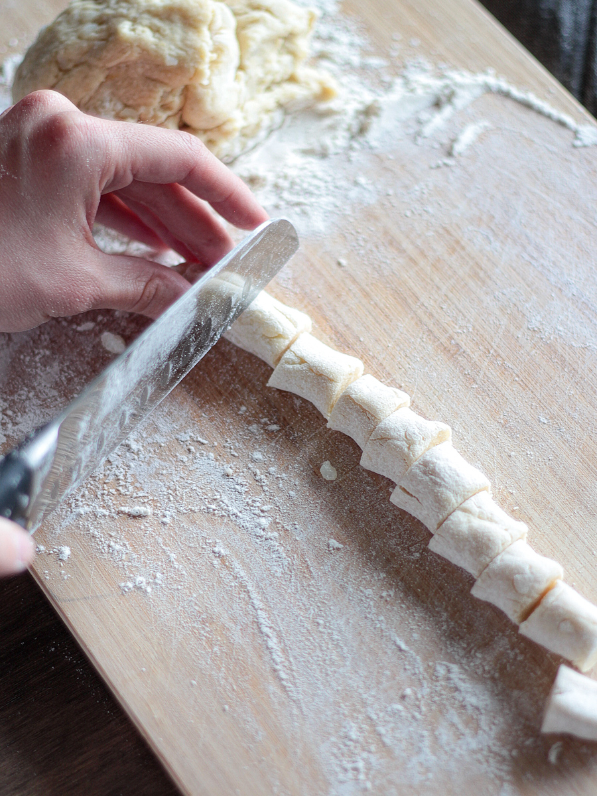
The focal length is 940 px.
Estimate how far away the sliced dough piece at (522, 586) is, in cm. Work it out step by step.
Edges: (525, 541), (476, 597)
Real size ≈ 3.0 cm
Apparent size = √((525 - 476)² + (597 - 541)²) = 74 px
Depth = focal length · real size / apparent size = 940 · 3.0 / 74 = 38.1 cm
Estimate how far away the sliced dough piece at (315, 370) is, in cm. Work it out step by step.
Edges: (282, 355), (344, 390)
Real size ≈ 3.2 cm
Apparent size = √((344 - 282)² + (390 - 355)²) = 71 px
Depth = focal length · real size / apparent size = 940 · 3.2 / 71 = 42.4 cm
